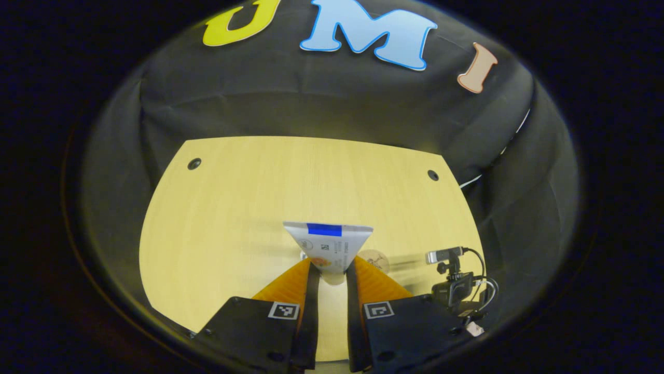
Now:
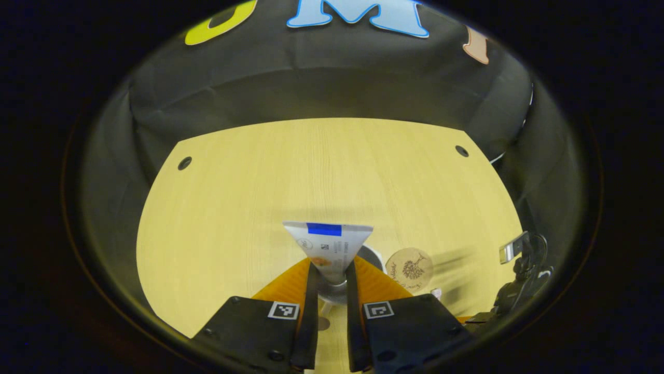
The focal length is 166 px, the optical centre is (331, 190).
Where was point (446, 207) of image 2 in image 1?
[407, 221]
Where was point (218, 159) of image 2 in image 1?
[227, 165]
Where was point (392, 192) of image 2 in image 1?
[364, 207]
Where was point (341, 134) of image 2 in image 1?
[331, 155]
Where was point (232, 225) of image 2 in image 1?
[241, 222]
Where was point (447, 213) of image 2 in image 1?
[407, 226]
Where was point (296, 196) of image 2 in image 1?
[292, 204]
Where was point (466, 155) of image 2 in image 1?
[436, 179]
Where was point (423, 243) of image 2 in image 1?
[383, 246]
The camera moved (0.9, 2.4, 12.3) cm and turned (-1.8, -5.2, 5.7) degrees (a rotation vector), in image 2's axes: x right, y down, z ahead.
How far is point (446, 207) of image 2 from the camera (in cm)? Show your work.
Match in image 1: (407, 221)
Lens distortion: too large to triangulate
Estimated depth ≈ 33.9 cm
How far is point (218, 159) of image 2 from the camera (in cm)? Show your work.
Match in image 1: (227, 165)
Lens distortion: too large to triangulate
Estimated depth ≈ 40.8 cm
